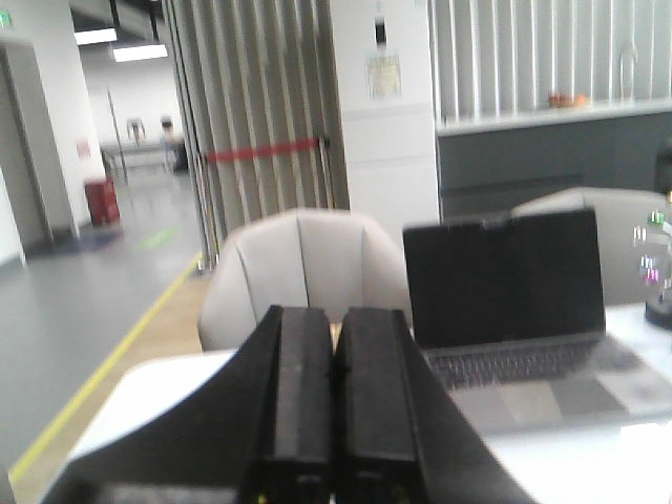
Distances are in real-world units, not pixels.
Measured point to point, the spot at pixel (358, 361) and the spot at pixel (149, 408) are 76.0 centimeters apart.
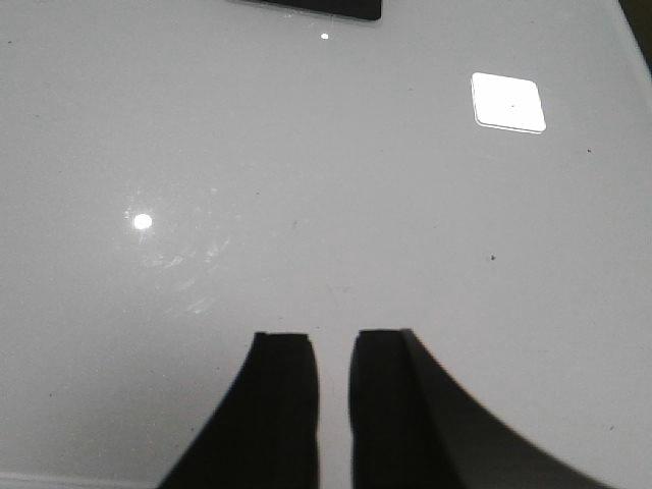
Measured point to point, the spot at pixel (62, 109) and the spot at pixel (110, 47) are 7.9 centimeters apart.
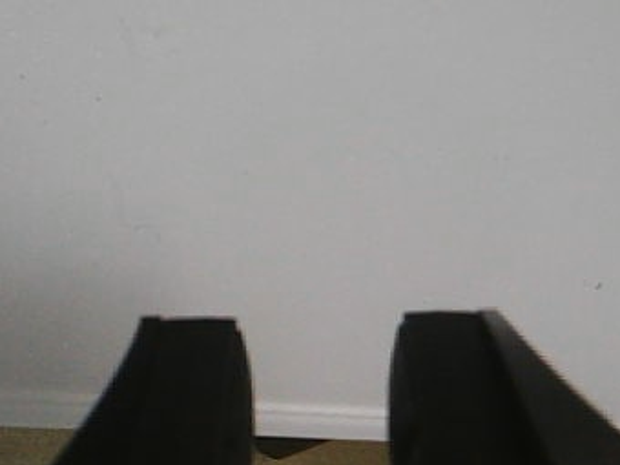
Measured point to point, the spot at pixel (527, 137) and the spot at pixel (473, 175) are 3.2 centimeters apart.
